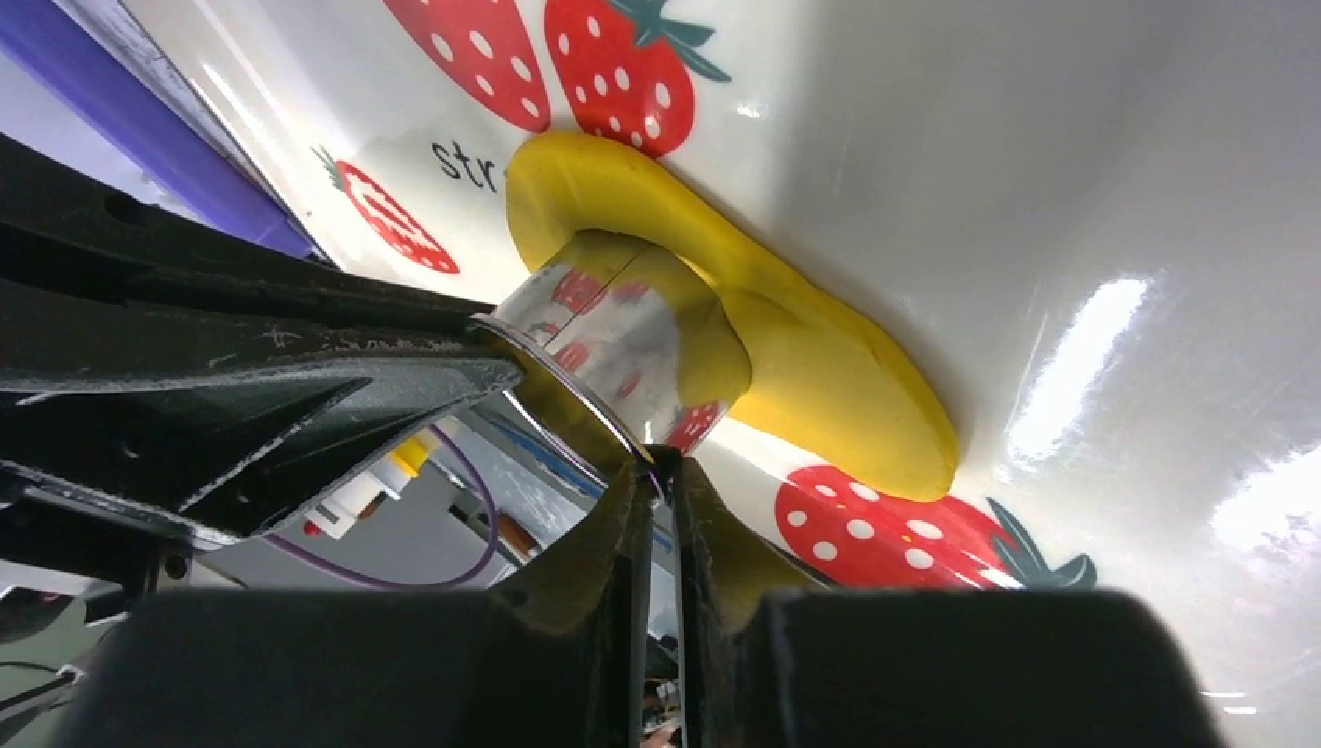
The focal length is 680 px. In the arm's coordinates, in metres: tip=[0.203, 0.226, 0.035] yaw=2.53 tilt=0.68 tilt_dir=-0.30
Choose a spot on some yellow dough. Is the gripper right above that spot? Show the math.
Yellow dough: pixel (841, 398)
Where the gripper would land: (705, 413)
Offset right in the picture ≈ 0.025 m
Offset up in the picture ≈ 0.020 m
Picture right, in the arm's axes = (cos(yaw), sin(yaw)) = (cos(2.53), sin(2.53)) = (-0.819, 0.574)
Picture up, in the arm's axes = (-sin(yaw), cos(yaw)) = (-0.574, -0.819)
Move = offset right · picture right + offset up · picture up = 0.025 · (-0.819, 0.574) + 0.020 · (-0.574, -0.819) = (-0.032, -0.002) m
New position = tip + move = (0.203, 0.226) + (-0.032, -0.002) = (0.171, 0.224) m
Length of the move = √((-0.032)² + (-0.002)²) = 0.032 m
Lined up (within 0.02 m)? 0.032 ≥ 0.02, so no
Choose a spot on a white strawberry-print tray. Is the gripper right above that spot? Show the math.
White strawberry-print tray: pixel (1025, 167)
Where the gripper would land: (705, 413)
Offset right in the picture ≈ 0.033 m
Offset up in the picture ≈ 0.082 m
Picture right, in the arm's axes = (cos(yaw), sin(yaw)) = (cos(2.53), sin(2.53)) = (-0.819, 0.574)
Picture up, in the arm's axes = (-sin(yaw), cos(yaw)) = (-0.574, -0.819)
Move = offset right · picture right + offset up · picture up = 0.033 · (-0.819, 0.574) + 0.082 · (-0.574, -0.819) = (-0.074, -0.048) m
New position = tip + move = (0.203, 0.226) + (-0.074, -0.048) = (0.129, 0.178) m
Length of the move = √((-0.074)² + (-0.048)²) = 0.088 m
Lined up (within 0.02 m)? 0.088 ≥ 0.02, so no
